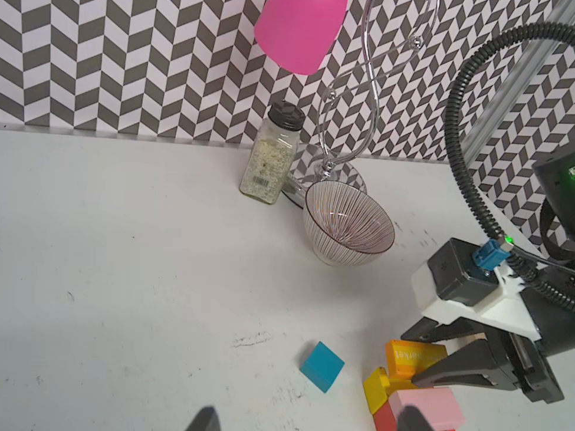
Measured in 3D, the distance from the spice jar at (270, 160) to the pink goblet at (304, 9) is 6.3 inches.
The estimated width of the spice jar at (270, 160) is 2.0 inches.
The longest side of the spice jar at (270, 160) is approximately 4.8 inches.
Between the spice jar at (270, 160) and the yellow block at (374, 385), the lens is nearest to the yellow block.
